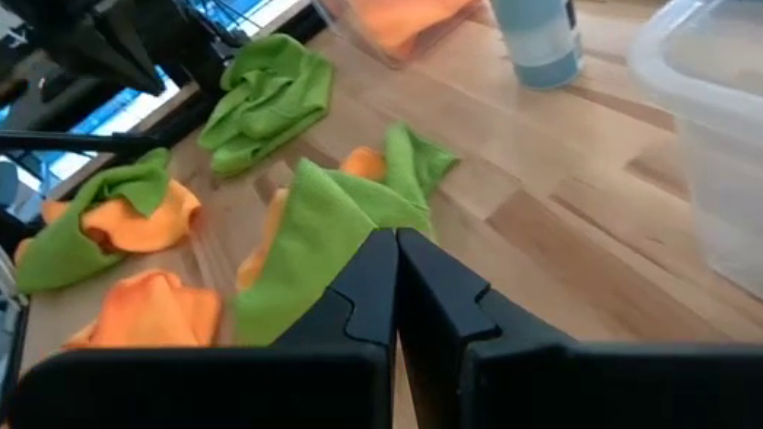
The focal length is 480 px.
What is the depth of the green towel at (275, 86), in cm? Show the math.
True span: about 18.6 cm
Edges: (199, 139), (319, 57)
Span in pixels = sqrt((319 - 199)^2 + (139 - 57)^2) = 145 px
Depth = focal length * true span / span in pixels = 480 * 18.6 / 145 = 61.6 cm
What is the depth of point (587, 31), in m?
0.439
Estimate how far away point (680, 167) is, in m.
0.306
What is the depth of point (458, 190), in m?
0.383
